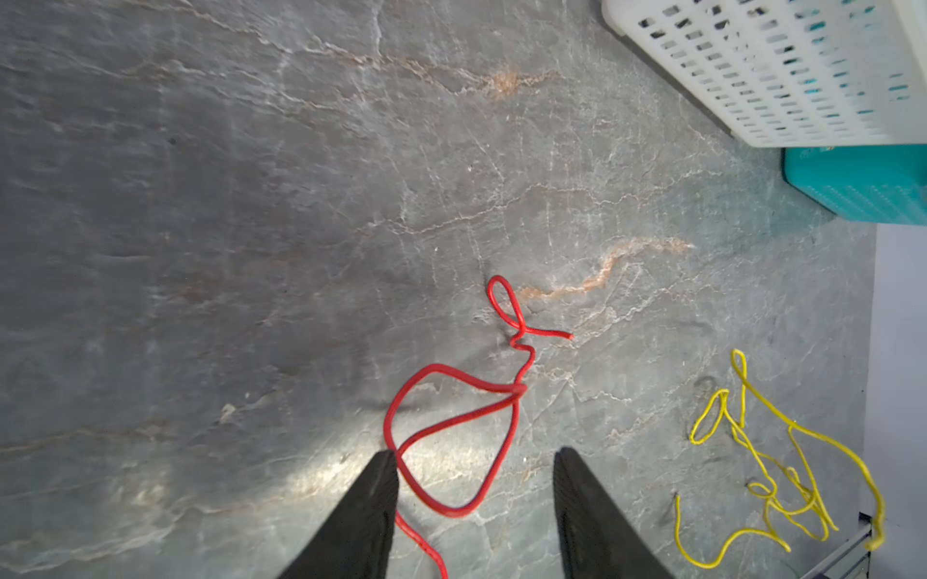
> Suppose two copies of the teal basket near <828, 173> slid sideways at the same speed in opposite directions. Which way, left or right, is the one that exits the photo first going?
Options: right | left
right
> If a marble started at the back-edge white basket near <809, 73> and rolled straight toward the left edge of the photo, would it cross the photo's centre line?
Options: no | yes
yes
